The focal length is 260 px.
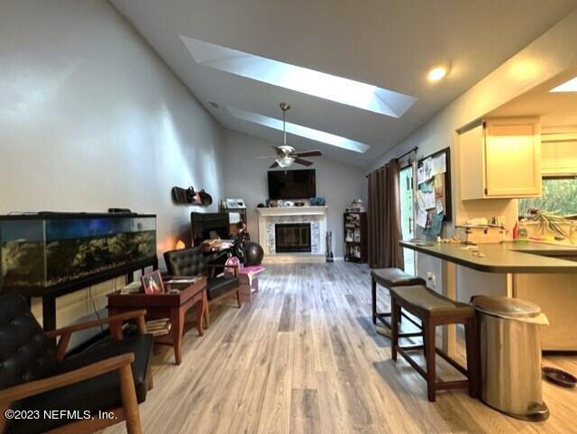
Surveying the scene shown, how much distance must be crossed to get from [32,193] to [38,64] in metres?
0.93

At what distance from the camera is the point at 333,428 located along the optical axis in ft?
4.85

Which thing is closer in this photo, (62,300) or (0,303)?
(0,303)

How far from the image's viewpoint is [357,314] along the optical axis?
3.15 meters

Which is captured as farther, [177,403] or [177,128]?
[177,128]

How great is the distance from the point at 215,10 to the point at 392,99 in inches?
83.9

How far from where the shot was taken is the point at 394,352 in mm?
2131

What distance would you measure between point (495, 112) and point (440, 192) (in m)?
0.98

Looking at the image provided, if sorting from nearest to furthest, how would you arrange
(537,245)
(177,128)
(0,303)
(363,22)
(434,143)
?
(0,303), (363,22), (537,245), (434,143), (177,128)

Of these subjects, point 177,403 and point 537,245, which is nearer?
point 177,403

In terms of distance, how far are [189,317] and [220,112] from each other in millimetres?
4164

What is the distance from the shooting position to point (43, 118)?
1.95 metres

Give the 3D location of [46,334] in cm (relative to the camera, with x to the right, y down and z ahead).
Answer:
(-137, 67, 150)

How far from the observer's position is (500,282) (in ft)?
6.84

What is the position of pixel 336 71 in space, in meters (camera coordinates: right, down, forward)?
(0.47, -1.40, 2.55)

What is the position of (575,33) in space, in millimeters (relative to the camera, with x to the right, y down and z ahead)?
(1602, -1021, 1472)

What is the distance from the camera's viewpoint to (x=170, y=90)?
395cm

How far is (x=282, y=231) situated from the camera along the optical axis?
7.11 metres

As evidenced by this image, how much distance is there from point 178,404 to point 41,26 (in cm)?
283

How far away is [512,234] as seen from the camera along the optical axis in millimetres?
2602

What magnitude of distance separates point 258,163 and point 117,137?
4443 mm

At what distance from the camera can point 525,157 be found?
2348 mm

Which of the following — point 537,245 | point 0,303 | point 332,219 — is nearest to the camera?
point 0,303
